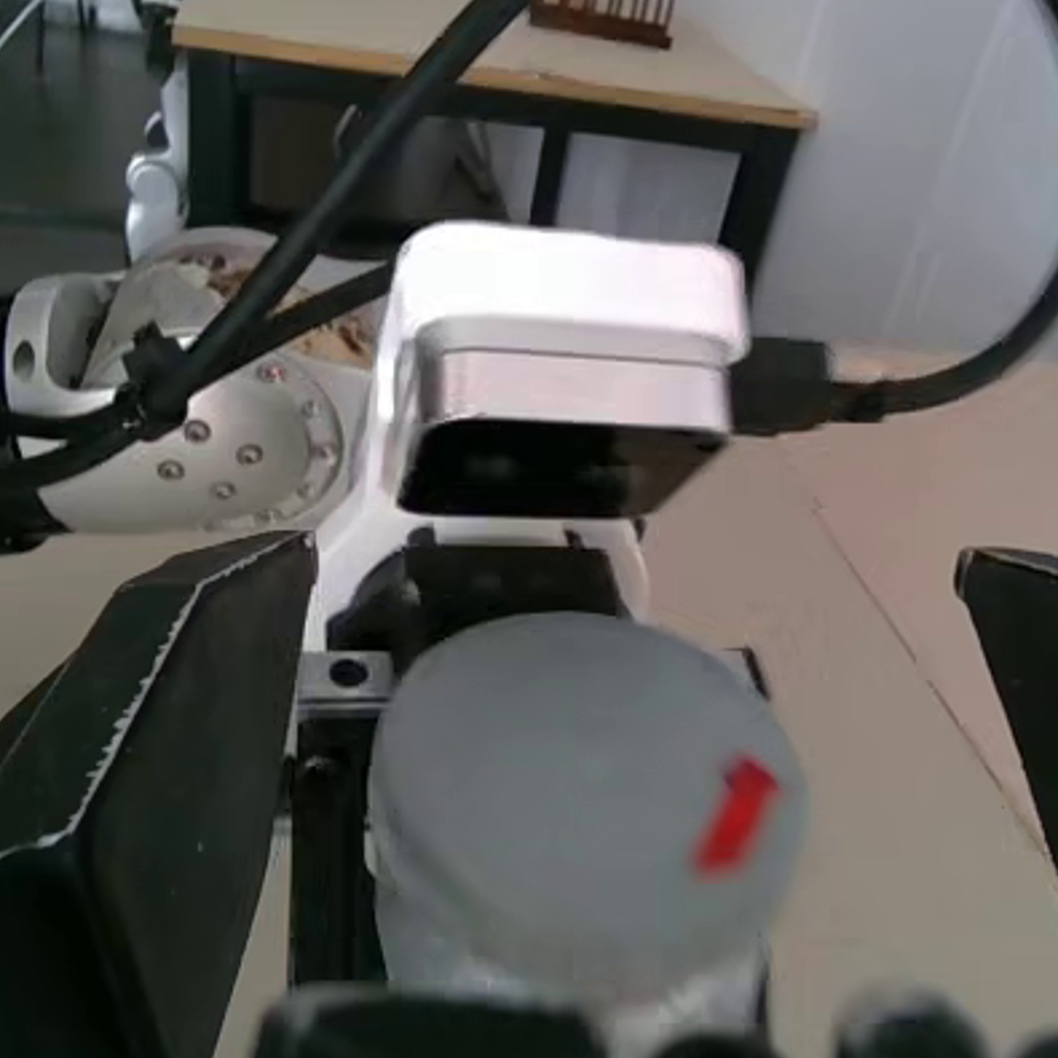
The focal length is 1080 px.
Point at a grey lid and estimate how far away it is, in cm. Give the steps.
Position in the image: (558, 748)
Endpoints: (378, 731), (792, 869)
Size in the image = √((792 − 378)² + (869 − 731)²) = 436 px
Physical size ≈ 4.5 cm
Depth = focal length × physical size ÷ size in the image = 1080 × 4.5 ÷ 436 = 11.1 cm
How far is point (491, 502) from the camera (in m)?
0.157
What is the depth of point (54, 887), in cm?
5.8
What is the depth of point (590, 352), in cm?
12.6
